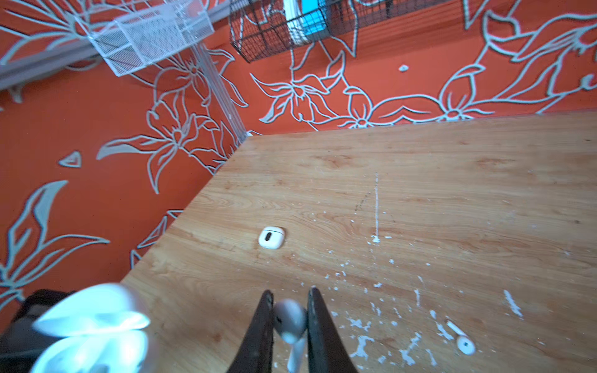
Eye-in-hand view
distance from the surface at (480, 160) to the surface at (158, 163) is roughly 0.82 m
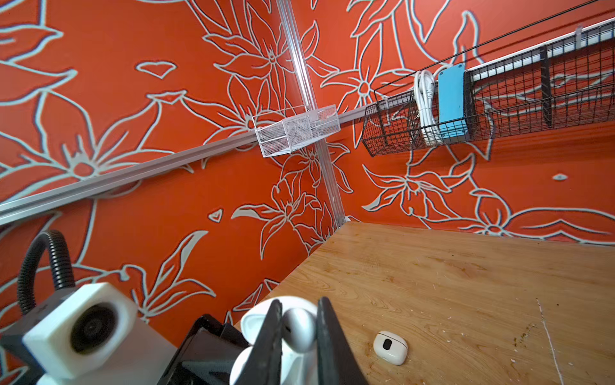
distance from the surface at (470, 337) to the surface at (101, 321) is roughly 0.50 m
